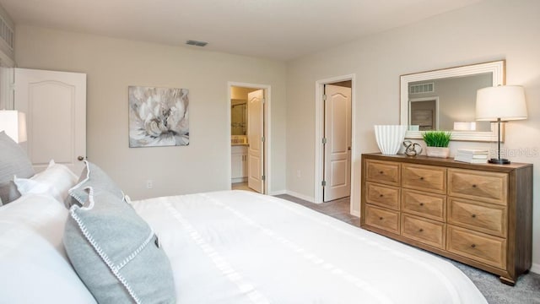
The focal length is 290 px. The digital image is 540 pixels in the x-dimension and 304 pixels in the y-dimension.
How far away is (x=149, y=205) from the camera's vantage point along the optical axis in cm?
209

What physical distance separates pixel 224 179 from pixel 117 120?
1897 mm

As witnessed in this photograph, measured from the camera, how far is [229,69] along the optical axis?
502cm

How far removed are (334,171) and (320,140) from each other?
0.65 m

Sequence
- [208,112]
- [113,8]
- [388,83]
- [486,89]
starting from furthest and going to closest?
1. [208,112]
2. [388,83]
3. [113,8]
4. [486,89]

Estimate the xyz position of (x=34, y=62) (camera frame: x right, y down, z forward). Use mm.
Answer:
(-2969, -1121, 3656)

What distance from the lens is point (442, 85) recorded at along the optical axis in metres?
3.21

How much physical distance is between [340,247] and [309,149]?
3.86 m

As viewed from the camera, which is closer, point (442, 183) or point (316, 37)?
point (442, 183)

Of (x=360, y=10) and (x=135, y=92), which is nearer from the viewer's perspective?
(x=360, y=10)

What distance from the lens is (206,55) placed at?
4.79 meters

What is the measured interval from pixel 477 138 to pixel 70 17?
15.2 feet

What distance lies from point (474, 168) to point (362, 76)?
201cm

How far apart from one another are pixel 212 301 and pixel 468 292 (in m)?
1.07

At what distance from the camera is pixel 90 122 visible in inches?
158

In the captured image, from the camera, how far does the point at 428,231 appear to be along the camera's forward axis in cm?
292

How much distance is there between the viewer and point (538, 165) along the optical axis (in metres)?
2.59

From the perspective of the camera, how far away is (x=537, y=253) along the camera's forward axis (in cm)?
262

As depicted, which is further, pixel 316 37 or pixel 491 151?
pixel 316 37

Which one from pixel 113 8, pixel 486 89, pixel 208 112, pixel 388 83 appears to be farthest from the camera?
pixel 208 112

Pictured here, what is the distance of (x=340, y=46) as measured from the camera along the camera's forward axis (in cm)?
441

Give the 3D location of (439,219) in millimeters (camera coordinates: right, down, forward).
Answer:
(1646, 653, 2826)

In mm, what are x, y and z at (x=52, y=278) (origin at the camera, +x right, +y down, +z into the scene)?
(-539, 313, 721)
